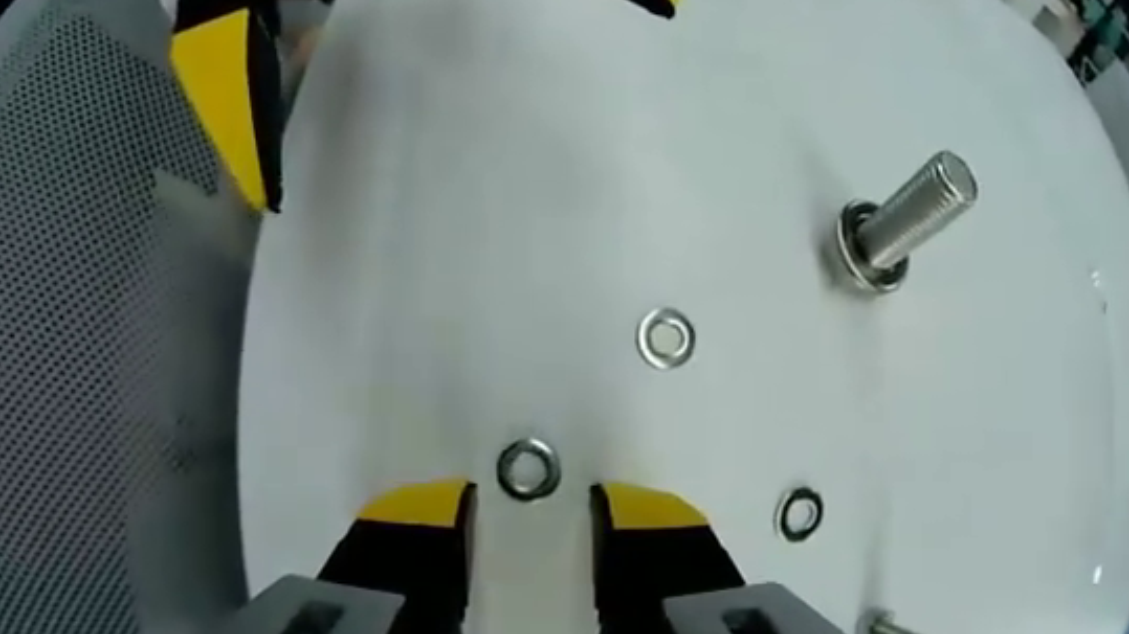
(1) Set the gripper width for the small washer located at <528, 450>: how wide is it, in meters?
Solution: ~0.019 metres
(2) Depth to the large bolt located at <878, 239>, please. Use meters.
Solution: ~0.110 metres
